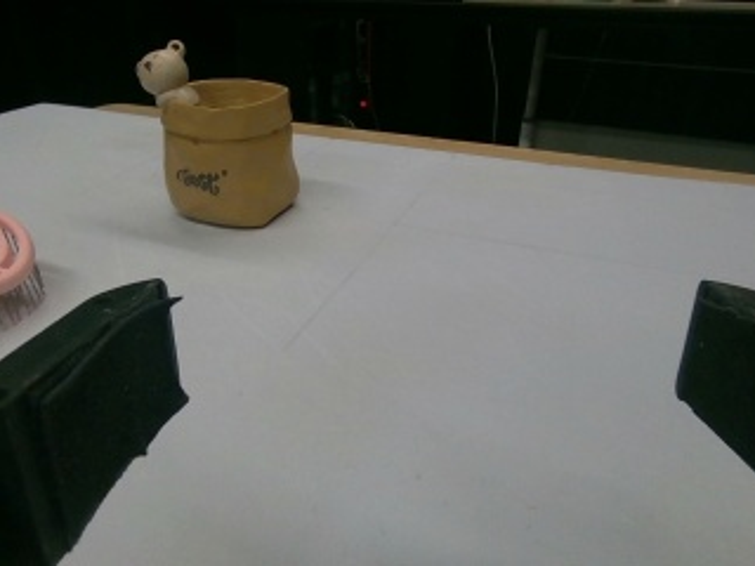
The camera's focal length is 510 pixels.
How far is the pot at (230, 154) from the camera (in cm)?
31.0
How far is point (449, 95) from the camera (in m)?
1.75
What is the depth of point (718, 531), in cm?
15.3
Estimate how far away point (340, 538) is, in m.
0.15
